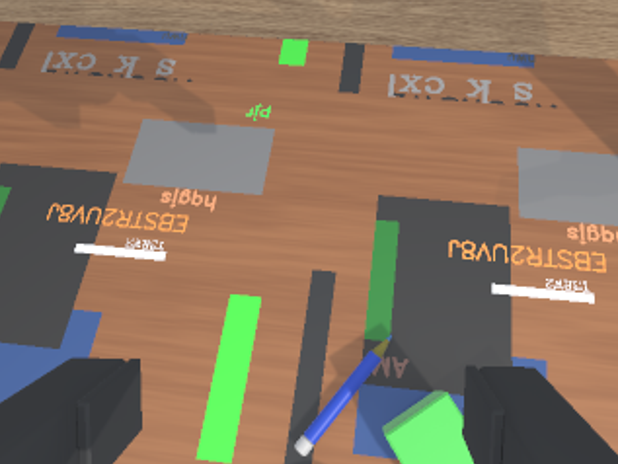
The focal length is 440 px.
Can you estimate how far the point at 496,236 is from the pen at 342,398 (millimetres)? About 156 millimetres, straight-line.
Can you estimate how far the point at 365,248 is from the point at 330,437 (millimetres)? About 127 millimetres, straight-line.
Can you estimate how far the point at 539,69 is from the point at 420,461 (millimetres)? About 315 millimetres, straight-line.
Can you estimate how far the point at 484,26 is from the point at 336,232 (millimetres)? About 1226 millimetres, straight-line.
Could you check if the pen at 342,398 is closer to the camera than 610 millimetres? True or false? true
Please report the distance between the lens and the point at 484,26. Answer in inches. Looks like 49.6 inches.
